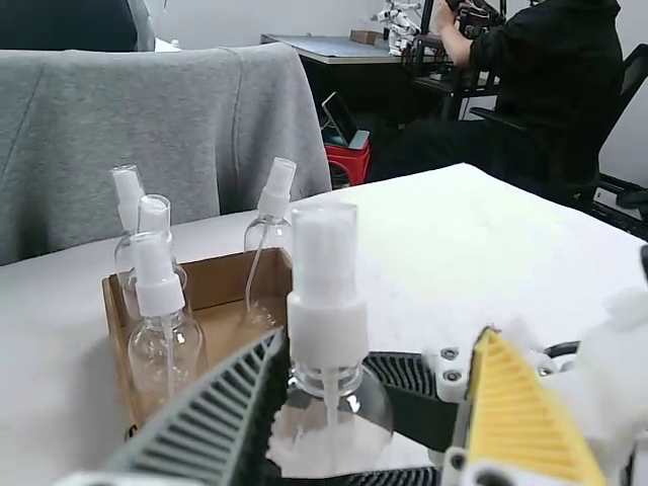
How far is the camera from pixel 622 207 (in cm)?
193.1

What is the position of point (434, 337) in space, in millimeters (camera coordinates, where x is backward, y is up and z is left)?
(-403, -82, -97)

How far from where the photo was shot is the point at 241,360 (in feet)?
0.348

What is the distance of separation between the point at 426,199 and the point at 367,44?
65.38 inches

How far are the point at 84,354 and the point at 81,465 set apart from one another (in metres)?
0.098

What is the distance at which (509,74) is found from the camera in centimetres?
157.8

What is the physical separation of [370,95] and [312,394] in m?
2.068

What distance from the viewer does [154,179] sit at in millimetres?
481

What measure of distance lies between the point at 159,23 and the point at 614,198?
202.5 centimetres

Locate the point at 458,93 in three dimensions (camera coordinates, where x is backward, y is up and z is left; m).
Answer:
(-1.793, 0.590, -0.521)

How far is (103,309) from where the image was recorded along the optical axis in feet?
1.317

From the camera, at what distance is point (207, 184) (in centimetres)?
52.0

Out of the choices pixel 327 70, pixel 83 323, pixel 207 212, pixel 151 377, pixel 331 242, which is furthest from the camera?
pixel 327 70

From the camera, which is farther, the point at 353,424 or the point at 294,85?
the point at 294,85

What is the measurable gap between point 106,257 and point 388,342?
0.290 metres

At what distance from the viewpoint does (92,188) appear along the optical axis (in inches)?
17.70

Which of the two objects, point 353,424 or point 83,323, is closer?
point 353,424

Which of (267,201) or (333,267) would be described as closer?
(333,267)

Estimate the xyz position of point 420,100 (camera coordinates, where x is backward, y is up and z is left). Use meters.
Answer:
(-2.088, 0.655, -0.437)

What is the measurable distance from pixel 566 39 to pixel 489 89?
0.402 metres

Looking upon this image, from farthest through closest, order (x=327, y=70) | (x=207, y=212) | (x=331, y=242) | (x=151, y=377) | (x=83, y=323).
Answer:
(x=327, y=70) → (x=207, y=212) → (x=83, y=323) → (x=151, y=377) → (x=331, y=242)

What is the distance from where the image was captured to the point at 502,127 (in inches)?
63.35

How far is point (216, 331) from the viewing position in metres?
0.384
